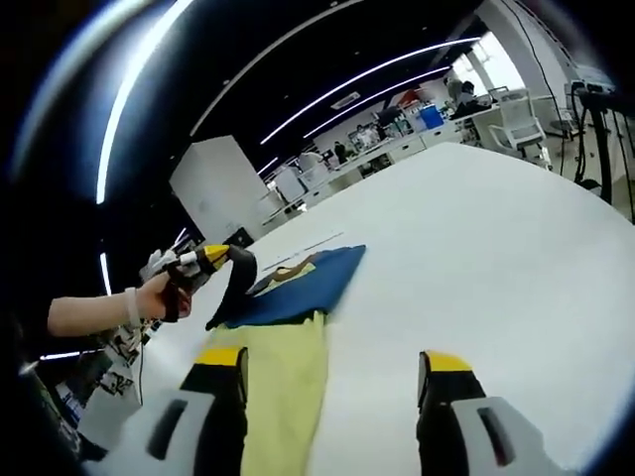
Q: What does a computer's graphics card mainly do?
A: Renders images for display
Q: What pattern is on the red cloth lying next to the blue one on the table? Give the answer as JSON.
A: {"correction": "The cloth next to the blue one is pale yellow, not red, and it looks plain."}
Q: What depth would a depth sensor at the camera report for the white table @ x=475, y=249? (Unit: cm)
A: approximately 18.7 centimeters
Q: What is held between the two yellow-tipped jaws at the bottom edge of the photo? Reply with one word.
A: Nothing
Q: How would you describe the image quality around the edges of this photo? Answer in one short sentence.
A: The wide-angle view is distorted, with dark, blurry corners.
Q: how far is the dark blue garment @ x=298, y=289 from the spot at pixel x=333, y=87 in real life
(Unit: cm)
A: approximately 504.0 centimeters
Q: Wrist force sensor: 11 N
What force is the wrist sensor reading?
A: 11 N
